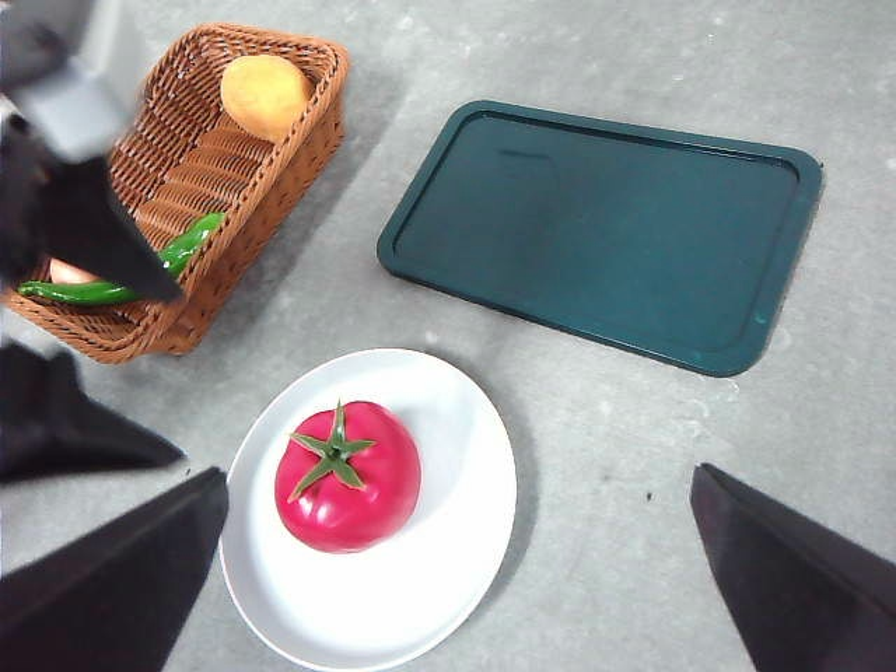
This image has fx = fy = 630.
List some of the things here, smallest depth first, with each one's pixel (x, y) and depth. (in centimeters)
- red tomato: [347, 478]; 32.2 cm
- white plate: [384, 606]; 35.1 cm
- dark green tray: [665, 245]; 40.1 cm
- green chili pepper: [174, 256]; 46.8 cm
- yellow orange fruit: [265, 94]; 48.1 cm
- brown wicker basket: [182, 160]; 56.9 cm

